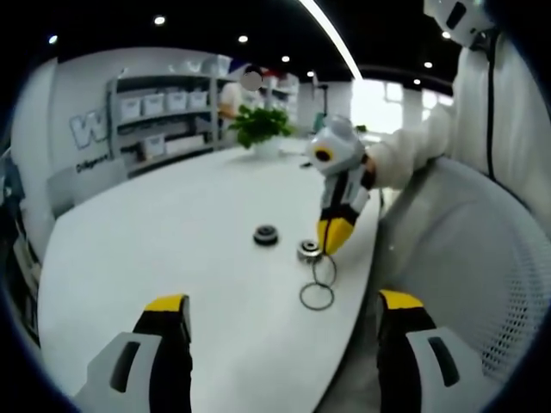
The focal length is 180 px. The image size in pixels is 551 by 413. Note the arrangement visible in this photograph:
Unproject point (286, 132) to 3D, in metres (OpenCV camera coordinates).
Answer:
(0.034, -0.407, 0.888)

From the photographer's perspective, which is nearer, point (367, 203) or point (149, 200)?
point (367, 203)

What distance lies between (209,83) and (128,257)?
2739mm

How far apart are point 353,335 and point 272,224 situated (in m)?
0.260

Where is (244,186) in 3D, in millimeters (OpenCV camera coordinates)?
(-113, -78, 581)

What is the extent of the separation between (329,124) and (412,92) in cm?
551.0

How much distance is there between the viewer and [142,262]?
9.89 inches

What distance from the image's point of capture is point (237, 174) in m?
0.722

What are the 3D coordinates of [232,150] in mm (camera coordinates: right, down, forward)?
(-376, -485, 1380)

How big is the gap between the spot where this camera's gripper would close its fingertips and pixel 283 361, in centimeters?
9.4

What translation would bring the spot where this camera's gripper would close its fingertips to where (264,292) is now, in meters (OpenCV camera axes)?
(-0.023, 0.049, 0.104)

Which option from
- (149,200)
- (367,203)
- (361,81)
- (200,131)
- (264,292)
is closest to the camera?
(264,292)

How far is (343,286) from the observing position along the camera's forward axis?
0.736ft

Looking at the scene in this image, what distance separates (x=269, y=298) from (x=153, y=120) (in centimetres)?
254.5

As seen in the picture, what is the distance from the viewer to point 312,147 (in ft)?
0.816

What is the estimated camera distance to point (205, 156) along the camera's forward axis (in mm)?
1210

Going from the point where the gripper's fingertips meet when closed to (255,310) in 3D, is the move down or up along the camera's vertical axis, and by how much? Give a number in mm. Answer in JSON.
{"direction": "down", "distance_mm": 62}

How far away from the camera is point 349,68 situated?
347.3 cm

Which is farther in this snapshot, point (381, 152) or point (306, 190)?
point (306, 190)

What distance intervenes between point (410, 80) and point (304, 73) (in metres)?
3.107

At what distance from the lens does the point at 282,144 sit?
5.107 ft

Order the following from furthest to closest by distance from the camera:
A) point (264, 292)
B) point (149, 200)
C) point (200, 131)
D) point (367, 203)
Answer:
point (200, 131), point (149, 200), point (367, 203), point (264, 292)

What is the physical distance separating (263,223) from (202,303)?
210 mm

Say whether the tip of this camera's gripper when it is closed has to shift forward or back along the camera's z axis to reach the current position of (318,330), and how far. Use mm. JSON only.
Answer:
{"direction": "forward", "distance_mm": 52}

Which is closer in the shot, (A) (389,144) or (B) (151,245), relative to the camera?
(A) (389,144)

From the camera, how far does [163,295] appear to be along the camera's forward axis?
19.8 centimetres

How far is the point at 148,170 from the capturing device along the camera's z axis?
210.4 cm
